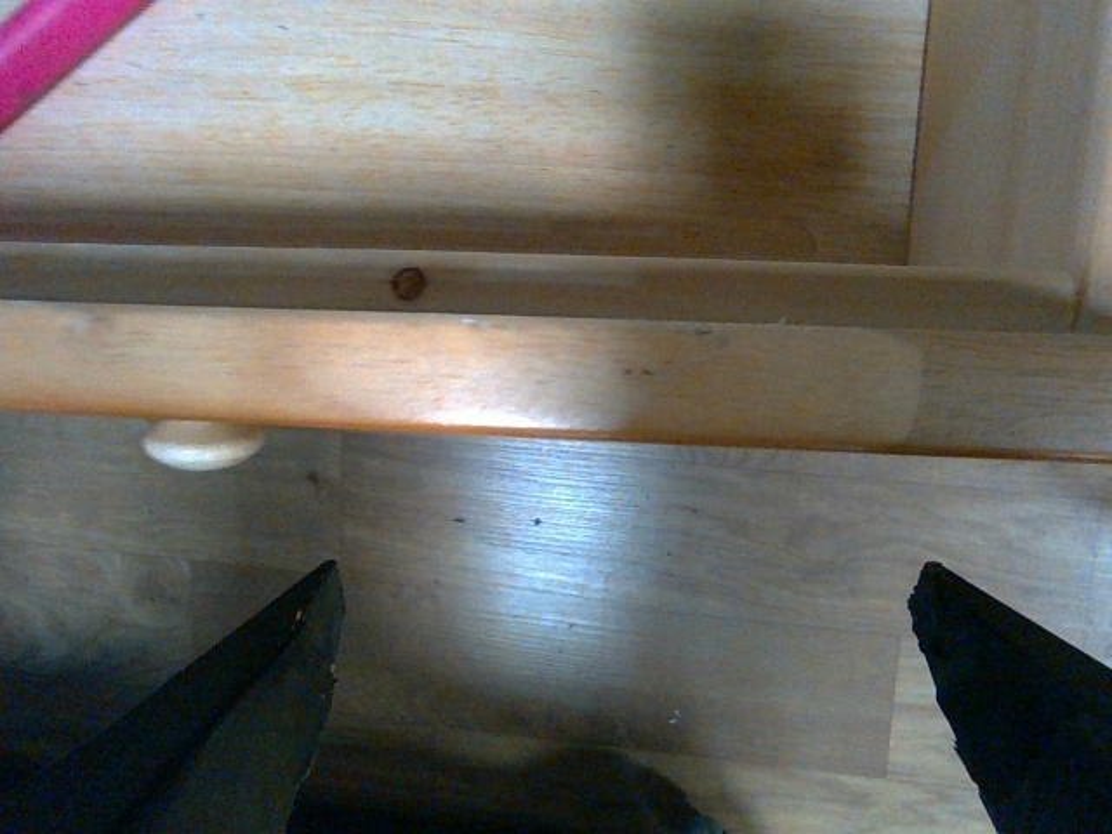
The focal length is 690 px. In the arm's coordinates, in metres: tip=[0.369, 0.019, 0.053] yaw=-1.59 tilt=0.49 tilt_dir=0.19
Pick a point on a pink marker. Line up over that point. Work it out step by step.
Pink marker: at (52, 42)
Where the gripper would land: (627, 434)
Error right in the image ≈ -0.151 m
Error up in the image ≈ 0.117 m
Image right, in the arm's axes = (cos(yaw), sin(yaw)) = (cos(-1.59), sin(-1.59)) = (-0.019, -1.000)
Image up, in the arm's axes = (-sin(yaw), cos(yaw)) = (1.000, -0.019)
Move = error right × image right + error up × image up = -0.151 × (-0.019, -1.000) + 0.117 × (1.000, -0.019) = (0.120, 0.149) m
Target = tip + move = (0.369, 0.019) + (0.120, 0.149) = (0.489, 0.168) m
Distance to move = √(0.120² + 0.149²) = 0.191 m
Lined up already (within 0.02 m)? 0.191 ≥ 0.02, so no
